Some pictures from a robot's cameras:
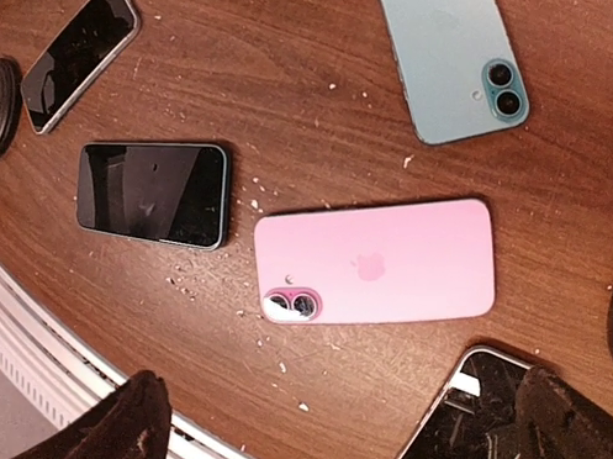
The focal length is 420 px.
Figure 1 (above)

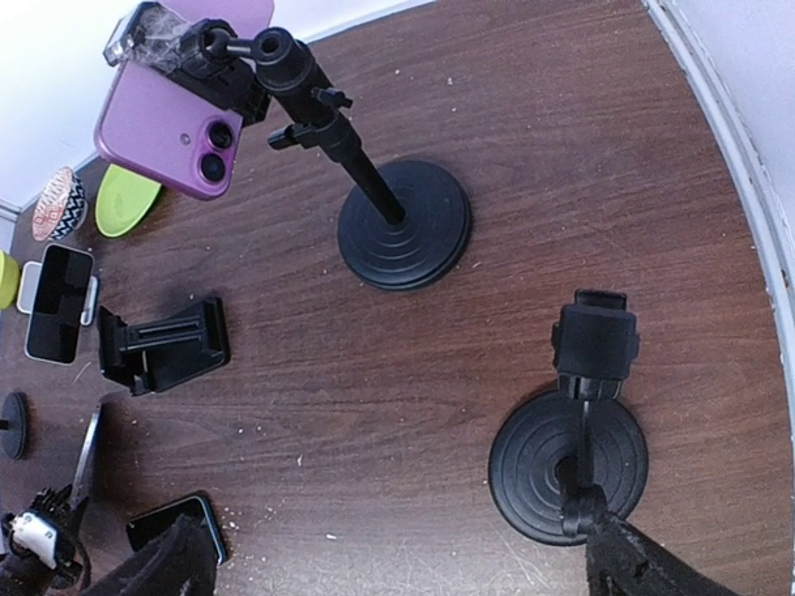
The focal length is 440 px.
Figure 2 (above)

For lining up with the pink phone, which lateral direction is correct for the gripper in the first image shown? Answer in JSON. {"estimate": "right"}
